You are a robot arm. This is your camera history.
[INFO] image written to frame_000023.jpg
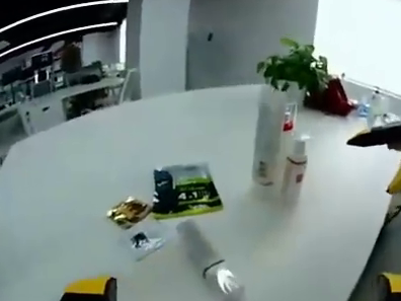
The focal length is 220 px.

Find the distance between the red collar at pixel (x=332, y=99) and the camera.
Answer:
93.6 cm
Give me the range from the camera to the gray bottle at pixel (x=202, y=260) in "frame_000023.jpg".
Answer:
22.6 cm
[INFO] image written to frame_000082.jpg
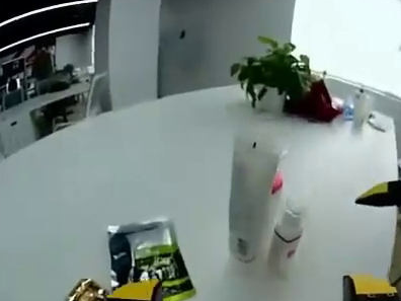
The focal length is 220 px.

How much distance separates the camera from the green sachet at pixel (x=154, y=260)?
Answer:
28.4 cm
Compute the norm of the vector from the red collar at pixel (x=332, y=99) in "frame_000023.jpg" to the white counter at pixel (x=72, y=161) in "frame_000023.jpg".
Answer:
114.5 cm
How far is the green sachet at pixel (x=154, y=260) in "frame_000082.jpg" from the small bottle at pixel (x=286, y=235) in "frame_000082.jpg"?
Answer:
19.5 cm
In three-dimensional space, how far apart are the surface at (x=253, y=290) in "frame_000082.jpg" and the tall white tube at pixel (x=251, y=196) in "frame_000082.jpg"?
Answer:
13.9 cm
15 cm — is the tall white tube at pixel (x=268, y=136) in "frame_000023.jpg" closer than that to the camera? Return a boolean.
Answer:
False
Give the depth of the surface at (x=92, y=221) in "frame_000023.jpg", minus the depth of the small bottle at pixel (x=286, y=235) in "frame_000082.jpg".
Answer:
11.7 cm
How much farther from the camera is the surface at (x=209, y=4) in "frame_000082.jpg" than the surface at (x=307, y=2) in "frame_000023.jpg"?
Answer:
63.5 cm
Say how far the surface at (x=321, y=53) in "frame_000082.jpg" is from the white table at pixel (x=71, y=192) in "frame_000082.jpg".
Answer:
245.2 cm
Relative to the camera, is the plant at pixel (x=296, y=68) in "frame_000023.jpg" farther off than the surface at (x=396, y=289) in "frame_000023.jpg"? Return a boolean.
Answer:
True
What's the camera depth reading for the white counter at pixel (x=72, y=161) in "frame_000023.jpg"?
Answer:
53.5 cm
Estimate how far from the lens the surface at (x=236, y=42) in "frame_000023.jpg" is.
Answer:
289.5 cm
